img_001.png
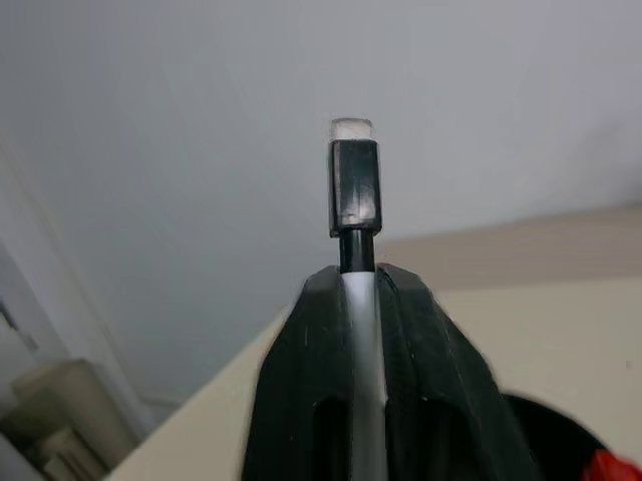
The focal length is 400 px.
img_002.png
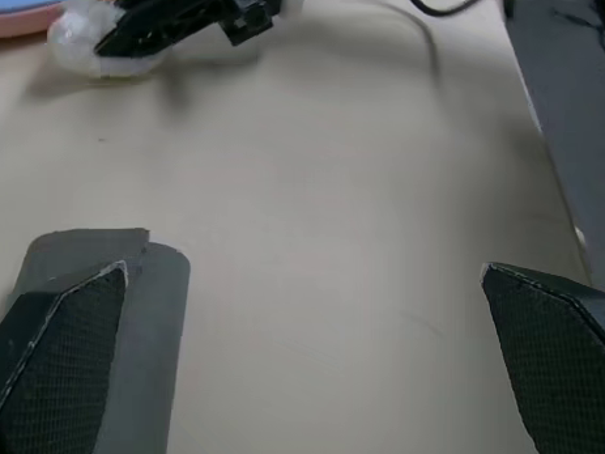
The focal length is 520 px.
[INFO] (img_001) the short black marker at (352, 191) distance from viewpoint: 10.7 centimeters
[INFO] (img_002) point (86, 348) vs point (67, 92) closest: Point (86, 348)
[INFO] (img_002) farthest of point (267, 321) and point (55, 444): Point (267, 321)
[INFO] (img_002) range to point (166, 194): 24.6 centimeters
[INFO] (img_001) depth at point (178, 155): 81.2 centimeters
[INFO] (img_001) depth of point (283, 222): 75.8 centimeters
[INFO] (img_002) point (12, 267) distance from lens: 20.8 centimeters
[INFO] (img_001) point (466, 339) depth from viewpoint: 6.9 centimeters
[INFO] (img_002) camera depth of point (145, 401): 17.3 centimeters
